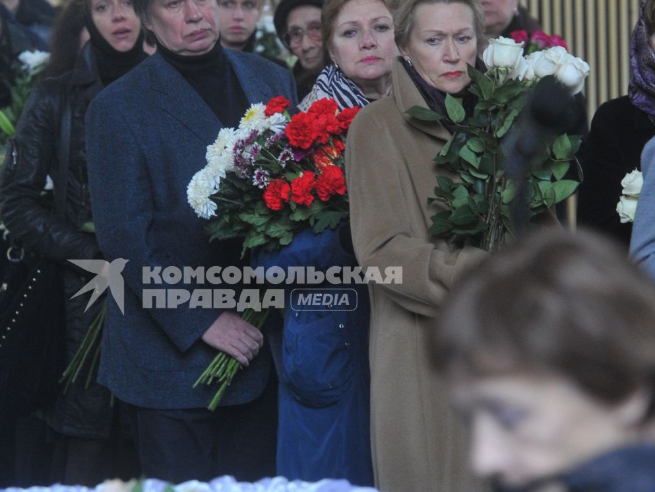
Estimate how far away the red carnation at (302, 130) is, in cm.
1077.6
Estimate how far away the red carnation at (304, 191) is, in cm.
1078.2
